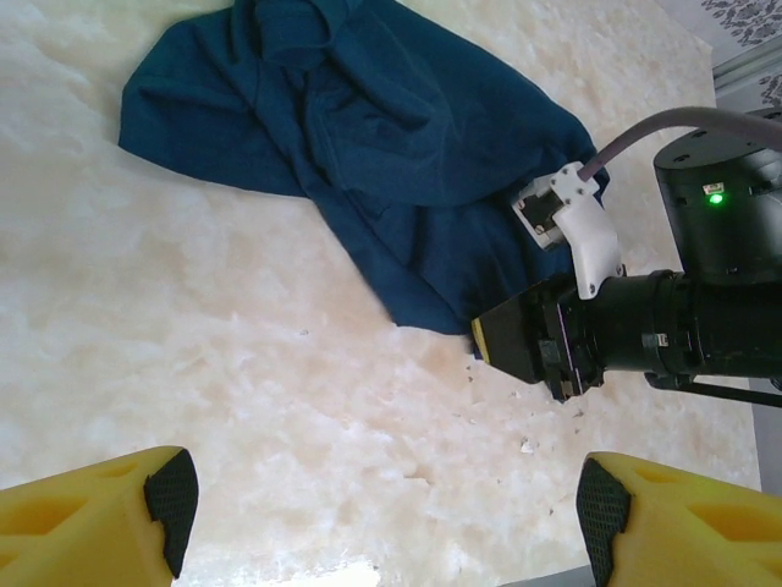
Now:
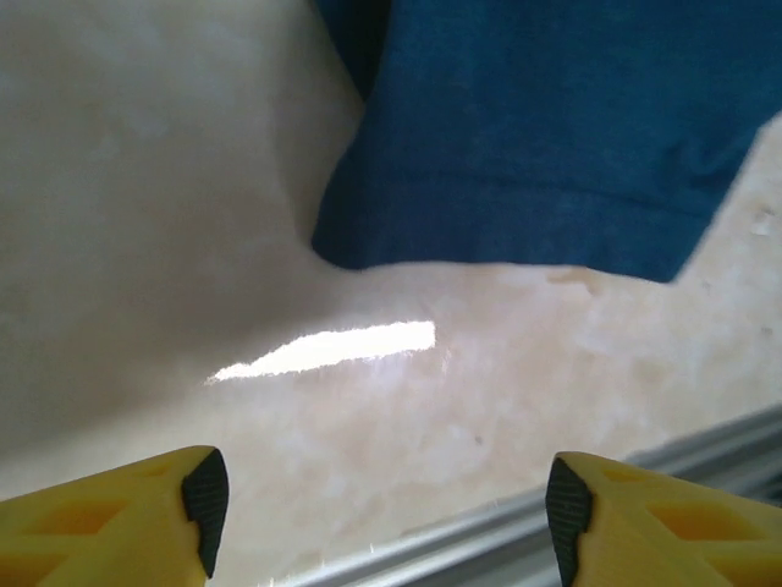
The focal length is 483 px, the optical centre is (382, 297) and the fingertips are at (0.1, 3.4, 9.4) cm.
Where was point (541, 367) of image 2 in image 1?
[406, 525]
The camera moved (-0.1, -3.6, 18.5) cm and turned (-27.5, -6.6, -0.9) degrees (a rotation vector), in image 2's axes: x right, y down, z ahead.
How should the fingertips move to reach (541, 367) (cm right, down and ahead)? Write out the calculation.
In image 1: (406, 525)
Lens distortion: small
Without the rotation = (406, 525) rotated by (27.5, 6.6, 0.9) degrees = (457, 280)
Disparity in y = 280 - 367 = -87 px
Pixels from centre = 280 - 297 = -17 px
Depth = (focal length * move down - pixels from centre * move ahead) / disparity = (483 * (-3.6) - (-17) * 18.5) / (-87) = (-1738.8 - (-314.5)) / (-87) = -1424.3 / (-87) = 16.4 cm
Right of the camera = (x - centre x) * depth / focal length = (541 - 382) * 16.4 / 483 = 5.4 cm
Down from the camera = (y - centre y) * depth / focal length = (367 - 297) * 16.4 / 483 = 2.4 cm
From the fingertips = (right, down, depth) - fingertips = (5.4, 2.4, 16.4) - (0.1, 3.4, 9.4) = (5.3, -1.0, 7.0) cm
Would closing now pinch that exact spot? no
